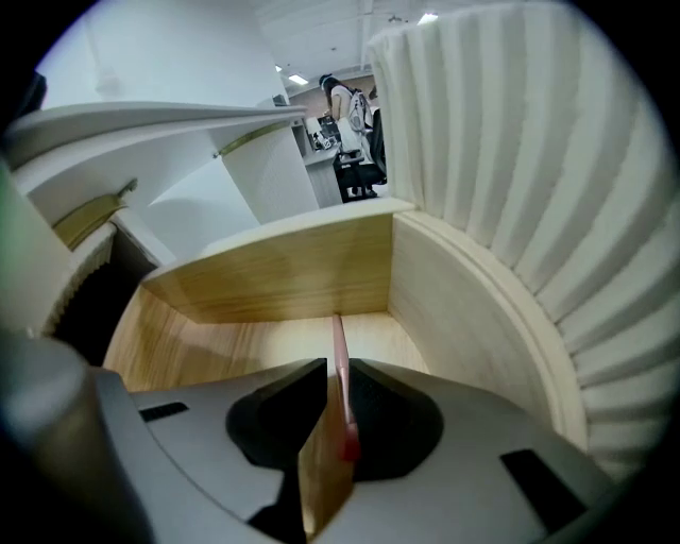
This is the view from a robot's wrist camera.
### depth from camera for the point at (x=352, y=173)
I need it in meters. Round it. Leave out the unit.
1.3

### Work out how far the point at (x=324, y=141) is from the camera's viewpoint. I need it in meters. Round it. Leave out the unit.
1.4

### Could you estimate how far the point at (x=282, y=189) is from the camera? I need it in meters. Round it. Leave out the unit.
0.5

### Calculate the distance from the point at (x=217, y=173) to the point at (x=282, y=189). I need it in meters. Round it. Leave out the unit.
0.4

